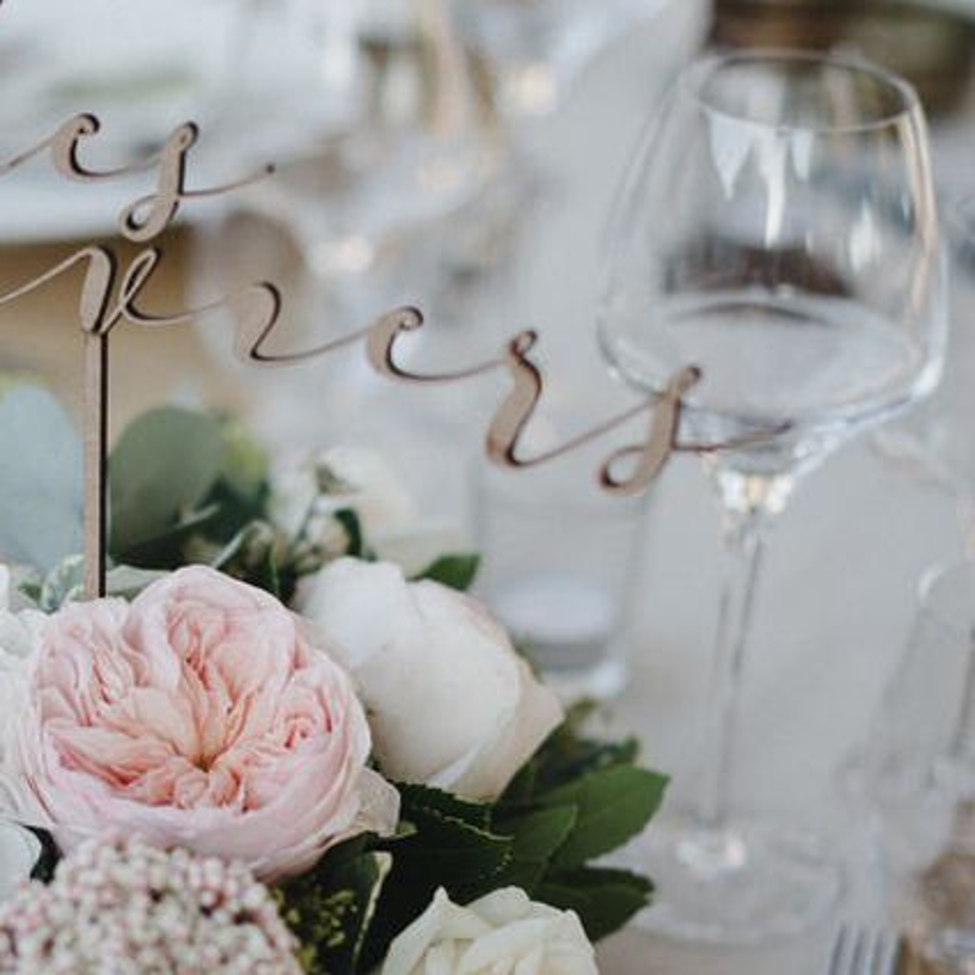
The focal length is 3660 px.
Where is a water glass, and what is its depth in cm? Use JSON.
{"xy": [778, 382], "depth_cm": 90.3}
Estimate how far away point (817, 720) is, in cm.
101.8
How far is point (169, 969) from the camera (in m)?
0.69
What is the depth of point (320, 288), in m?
1.24
